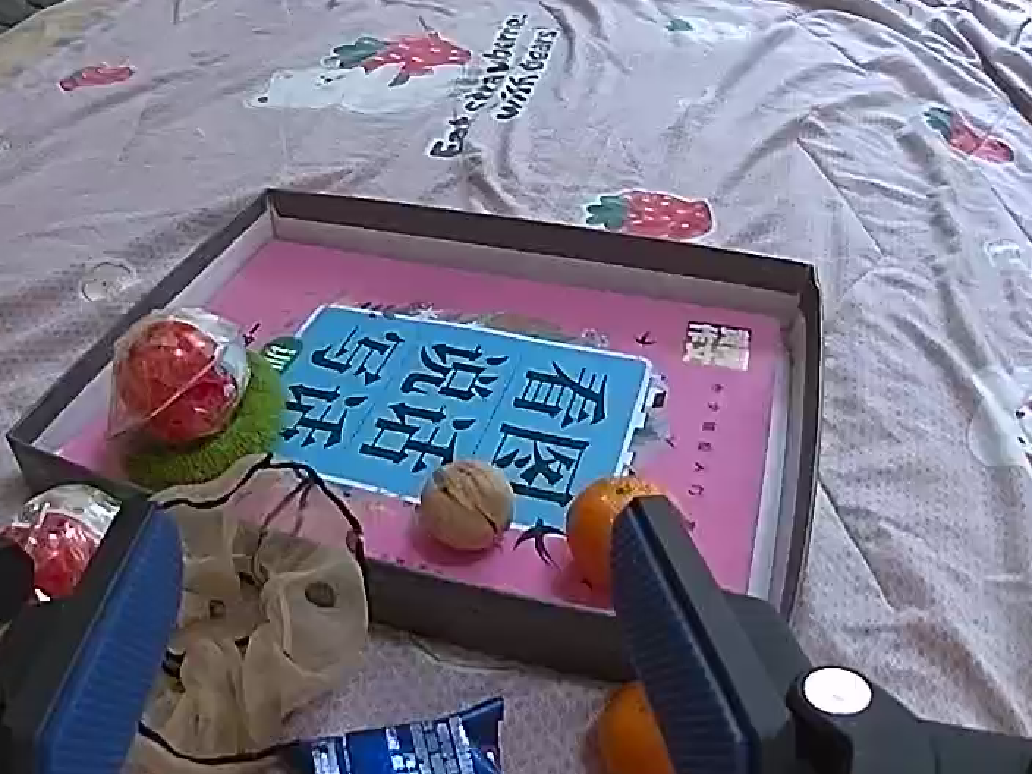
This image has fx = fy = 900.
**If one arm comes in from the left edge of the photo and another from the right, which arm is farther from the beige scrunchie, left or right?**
right

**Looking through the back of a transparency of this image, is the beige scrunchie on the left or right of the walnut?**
right

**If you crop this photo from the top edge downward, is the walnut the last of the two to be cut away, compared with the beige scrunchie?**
no

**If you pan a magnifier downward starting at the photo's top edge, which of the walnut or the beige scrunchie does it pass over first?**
the walnut

